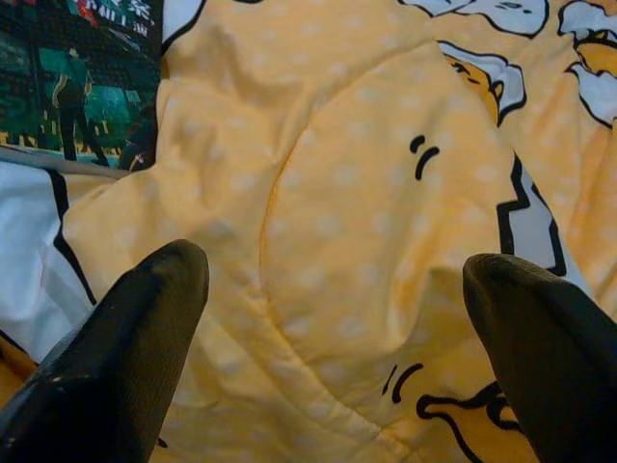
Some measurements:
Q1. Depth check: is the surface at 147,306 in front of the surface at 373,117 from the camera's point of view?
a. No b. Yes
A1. b

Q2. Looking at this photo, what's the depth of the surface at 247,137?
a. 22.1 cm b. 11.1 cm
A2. a

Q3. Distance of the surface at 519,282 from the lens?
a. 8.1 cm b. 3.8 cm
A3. a

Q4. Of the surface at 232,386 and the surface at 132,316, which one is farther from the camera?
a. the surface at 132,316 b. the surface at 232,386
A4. b

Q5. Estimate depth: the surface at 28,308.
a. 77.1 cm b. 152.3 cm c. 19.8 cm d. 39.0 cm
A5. c

